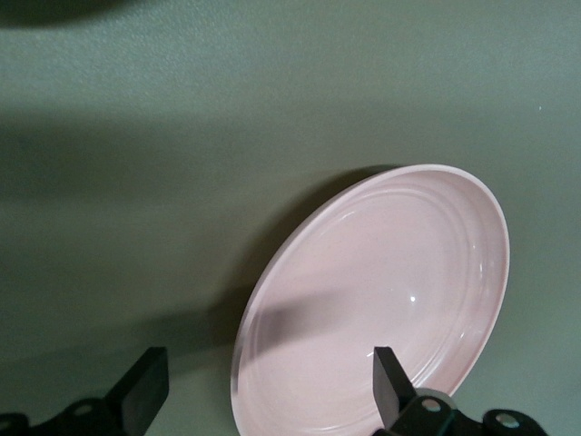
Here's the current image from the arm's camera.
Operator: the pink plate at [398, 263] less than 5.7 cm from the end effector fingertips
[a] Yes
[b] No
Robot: [b] No
